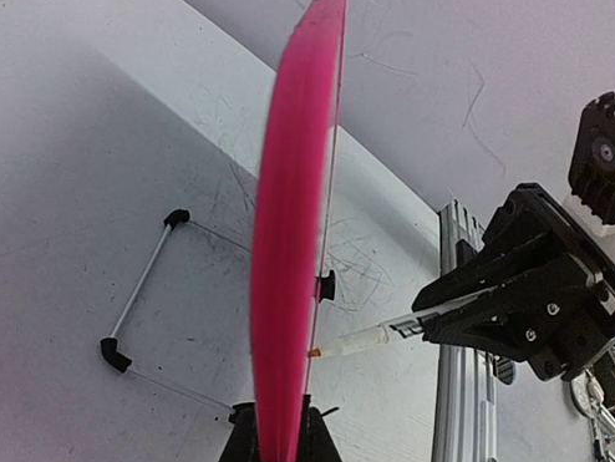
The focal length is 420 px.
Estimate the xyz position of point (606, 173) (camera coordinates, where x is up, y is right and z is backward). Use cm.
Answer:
(2.2, 12.8, -14.9)

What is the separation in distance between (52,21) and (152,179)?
249 mm

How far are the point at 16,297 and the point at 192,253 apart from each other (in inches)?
6.05

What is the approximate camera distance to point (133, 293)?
294 millimetres

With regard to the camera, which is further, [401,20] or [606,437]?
[606,437]

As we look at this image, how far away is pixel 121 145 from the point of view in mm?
364

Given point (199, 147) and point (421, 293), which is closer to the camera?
point (421, 293)

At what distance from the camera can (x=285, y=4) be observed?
0.619 meters

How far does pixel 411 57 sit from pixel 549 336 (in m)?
0.549

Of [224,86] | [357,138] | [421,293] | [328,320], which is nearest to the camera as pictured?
[421,293]

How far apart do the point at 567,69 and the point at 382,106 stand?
0.325 m

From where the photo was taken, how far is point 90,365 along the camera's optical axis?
0.242 meters

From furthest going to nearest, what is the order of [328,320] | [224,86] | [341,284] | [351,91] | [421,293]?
[351,91], [224,86], [341,284], [328,320], [421,293]

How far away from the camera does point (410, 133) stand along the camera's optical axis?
70.2cm

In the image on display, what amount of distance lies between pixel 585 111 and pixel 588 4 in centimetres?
56.8

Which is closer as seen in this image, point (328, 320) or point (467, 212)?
point (328, 320)

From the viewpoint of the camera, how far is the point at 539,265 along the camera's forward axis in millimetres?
187

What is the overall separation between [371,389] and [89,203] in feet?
1.012

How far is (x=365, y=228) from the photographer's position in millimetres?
554

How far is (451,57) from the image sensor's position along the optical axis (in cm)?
61.3

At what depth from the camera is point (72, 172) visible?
0.311 meters

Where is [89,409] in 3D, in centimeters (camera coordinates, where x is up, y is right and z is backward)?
(-11.4, -13.4, -22.5)

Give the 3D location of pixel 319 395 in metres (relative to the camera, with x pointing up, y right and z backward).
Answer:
(-0.143, 0.011, -0.351)
